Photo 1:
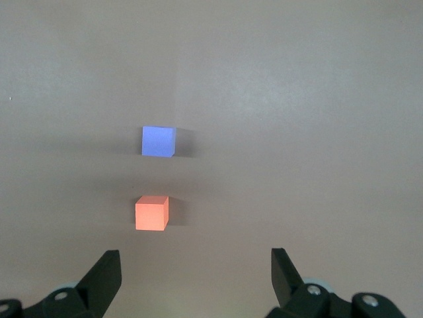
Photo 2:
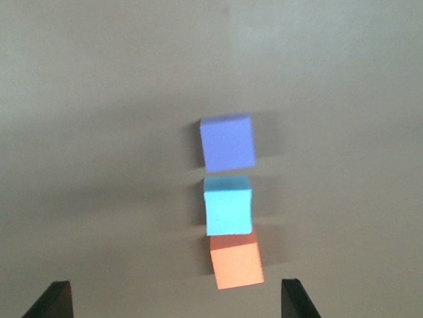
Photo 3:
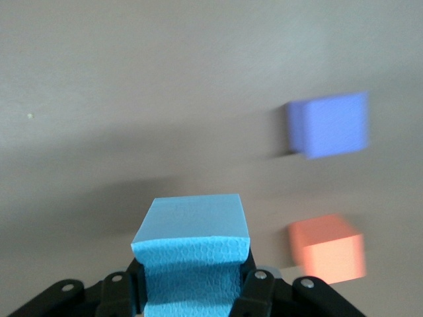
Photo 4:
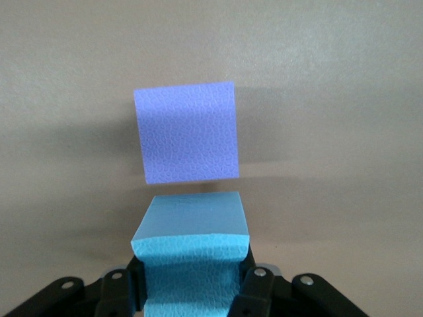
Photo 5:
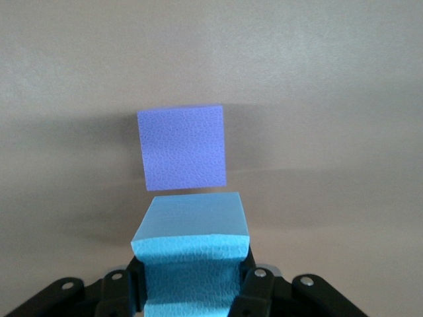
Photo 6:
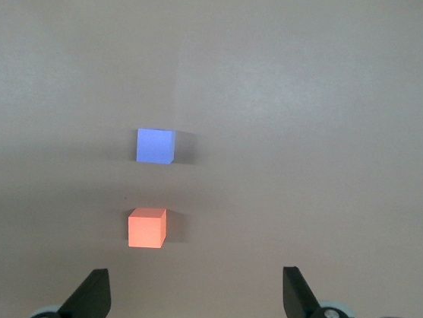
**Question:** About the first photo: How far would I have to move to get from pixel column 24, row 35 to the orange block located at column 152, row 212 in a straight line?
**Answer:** It comes to 471 mm.

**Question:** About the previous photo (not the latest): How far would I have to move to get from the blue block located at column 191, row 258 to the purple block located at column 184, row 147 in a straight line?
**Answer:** About 78 mm, straight-line.

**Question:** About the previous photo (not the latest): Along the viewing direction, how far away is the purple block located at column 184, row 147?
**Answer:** 180 mm or so.

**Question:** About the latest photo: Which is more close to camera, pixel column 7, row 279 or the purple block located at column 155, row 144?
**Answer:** It looks like the purple block located at column 155, row 144 is nearer.

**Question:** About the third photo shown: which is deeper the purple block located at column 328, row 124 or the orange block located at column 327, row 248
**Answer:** Probably the orange block.

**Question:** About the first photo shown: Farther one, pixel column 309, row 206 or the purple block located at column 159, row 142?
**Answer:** Pixel column 309, row 206 is the farther one.

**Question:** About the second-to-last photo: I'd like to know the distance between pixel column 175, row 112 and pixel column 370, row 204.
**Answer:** roughly 219 mm

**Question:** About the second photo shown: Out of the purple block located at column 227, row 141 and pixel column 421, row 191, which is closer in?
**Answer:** The purple block located at column 227, row 141, by the look of it.

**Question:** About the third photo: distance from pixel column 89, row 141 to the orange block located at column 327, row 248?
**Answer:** Somewhere around 317 mm.

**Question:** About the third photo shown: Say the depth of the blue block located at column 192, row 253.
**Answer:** About 130 mm.

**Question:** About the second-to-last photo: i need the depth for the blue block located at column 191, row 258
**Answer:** I'd estimate 129 mm.

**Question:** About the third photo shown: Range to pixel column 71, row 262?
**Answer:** Looks like 356 mm.

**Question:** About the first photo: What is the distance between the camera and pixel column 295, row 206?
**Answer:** The depth is 610 mm.

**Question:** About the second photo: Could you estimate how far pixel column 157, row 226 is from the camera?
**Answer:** Maybe 522 mm.

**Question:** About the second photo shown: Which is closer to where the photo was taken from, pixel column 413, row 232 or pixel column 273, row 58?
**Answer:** Pixel column 273, row 58.

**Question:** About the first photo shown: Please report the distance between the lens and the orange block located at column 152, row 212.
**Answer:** About 557 mm from the camera.

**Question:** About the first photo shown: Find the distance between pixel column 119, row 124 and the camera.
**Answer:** The depth is 578 mm.

